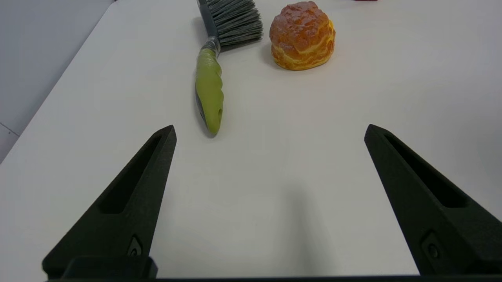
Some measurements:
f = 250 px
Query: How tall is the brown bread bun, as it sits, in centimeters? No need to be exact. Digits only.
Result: 6
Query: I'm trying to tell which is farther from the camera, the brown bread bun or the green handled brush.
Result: green handled brush
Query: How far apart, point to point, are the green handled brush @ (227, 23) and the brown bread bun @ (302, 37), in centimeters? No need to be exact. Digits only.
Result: 12
